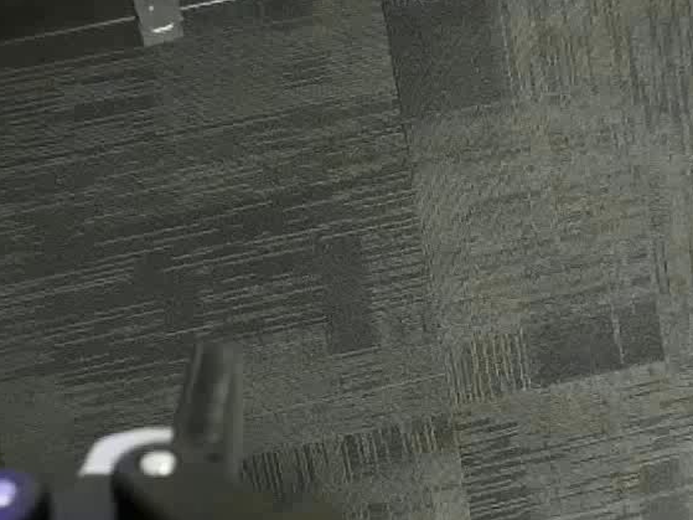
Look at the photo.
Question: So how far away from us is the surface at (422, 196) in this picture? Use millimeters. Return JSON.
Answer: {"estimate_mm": 1273}

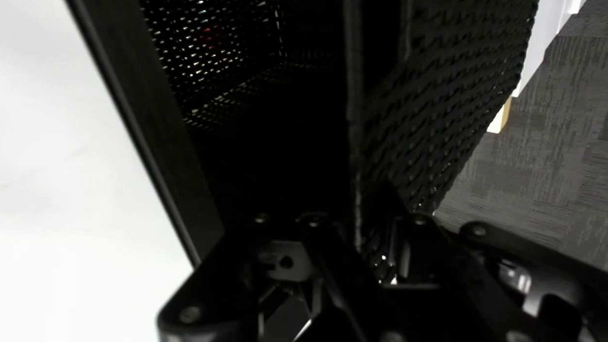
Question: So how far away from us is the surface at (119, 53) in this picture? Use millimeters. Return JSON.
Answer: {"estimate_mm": 101}

